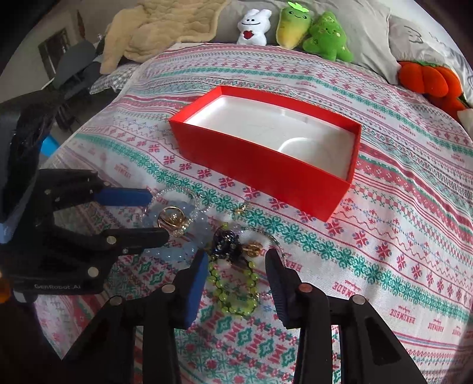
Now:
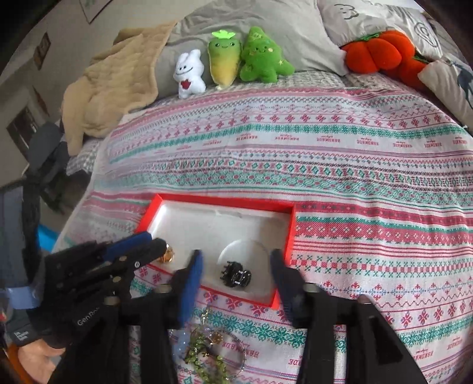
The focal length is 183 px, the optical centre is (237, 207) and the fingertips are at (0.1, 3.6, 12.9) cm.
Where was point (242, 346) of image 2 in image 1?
[282, 253]
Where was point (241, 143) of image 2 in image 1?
[300, 87]
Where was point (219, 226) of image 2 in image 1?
[281, 123]
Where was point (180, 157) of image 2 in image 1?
[238, 79]
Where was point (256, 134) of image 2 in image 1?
[315, 85]
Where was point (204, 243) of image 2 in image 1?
[261, 133]
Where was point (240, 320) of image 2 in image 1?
[284, 223]
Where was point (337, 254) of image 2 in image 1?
[381, 191]
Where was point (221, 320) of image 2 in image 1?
[260, 219]
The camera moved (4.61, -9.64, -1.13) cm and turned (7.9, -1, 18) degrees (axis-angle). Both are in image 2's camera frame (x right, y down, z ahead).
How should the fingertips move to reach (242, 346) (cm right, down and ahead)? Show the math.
In image 1: (282, 253)
Lens distortion: too large to triangulate
Depth ≈ 14.6 cm
Right of the camera ≈ 0.5 cm
Down from the camera ≈ 14.0 cm
From the fingertips = (right, down, depth) - fingertips = (0.5, 14.0, 14.6) - (0.1, 3.6, 12.9) = (0.4, 10.4, 1.7) cm
Between the fingers? no
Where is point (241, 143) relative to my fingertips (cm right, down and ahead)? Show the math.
In image 1: (300, 87)
Lens distortion: too large to triangulate
Depth ≈ 30.6 cm
Right of the camera ≈ 0.7 cm
Down from the camera ≈ -11.2 cm
From the fingertips = (right, down, depth) - fingertips = (0.7, -11.2, 30.6) - (0.1, 3.6, 12.9) = (0.6, -14.8, 17.7) cm
Between the fingers? no
